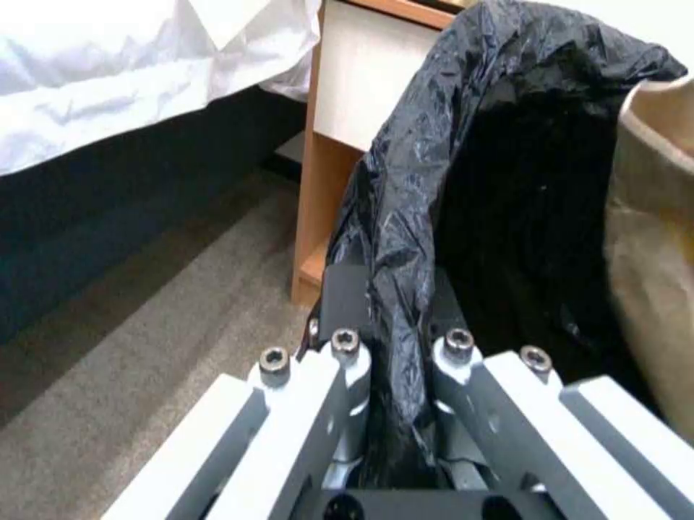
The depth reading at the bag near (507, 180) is 0.177m.
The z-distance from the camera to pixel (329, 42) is 0.484m.
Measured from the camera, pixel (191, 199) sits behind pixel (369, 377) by 0.403m.
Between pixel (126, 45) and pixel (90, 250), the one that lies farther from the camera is pixel (90, 250).
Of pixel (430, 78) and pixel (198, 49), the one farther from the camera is pixel (198, 49).
